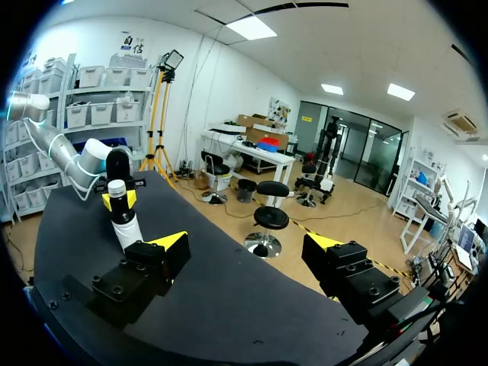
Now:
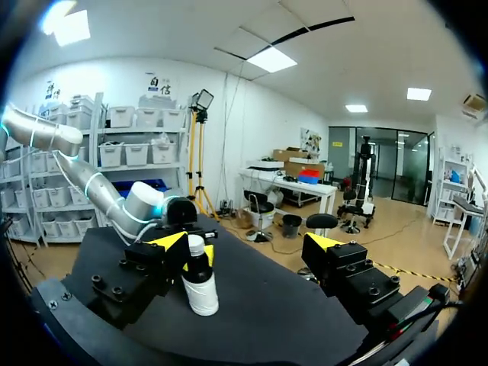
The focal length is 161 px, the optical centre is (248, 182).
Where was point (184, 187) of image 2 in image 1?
[144, 145]
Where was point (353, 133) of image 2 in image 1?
[324, 111]
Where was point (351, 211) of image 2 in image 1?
[309, 185]
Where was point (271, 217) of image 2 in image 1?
[227, 180]
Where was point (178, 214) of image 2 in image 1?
[113, 164]
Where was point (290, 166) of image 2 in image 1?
[252, 132]
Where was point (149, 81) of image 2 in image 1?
[123, 40]
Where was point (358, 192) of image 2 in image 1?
[319, 168]
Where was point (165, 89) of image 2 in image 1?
[138, 48]
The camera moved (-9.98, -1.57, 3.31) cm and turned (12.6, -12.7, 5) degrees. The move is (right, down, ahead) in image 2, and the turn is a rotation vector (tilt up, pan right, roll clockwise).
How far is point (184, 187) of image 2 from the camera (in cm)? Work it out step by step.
Match in image 1: (144, 145)
Lens distortion: too large to triangulate
Depth ~ 215.4 cm
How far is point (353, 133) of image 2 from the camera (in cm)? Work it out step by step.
Match in image 1: (324, 111)
Lens distortion: too large to triangulate
Depth ~ 427.3 cm
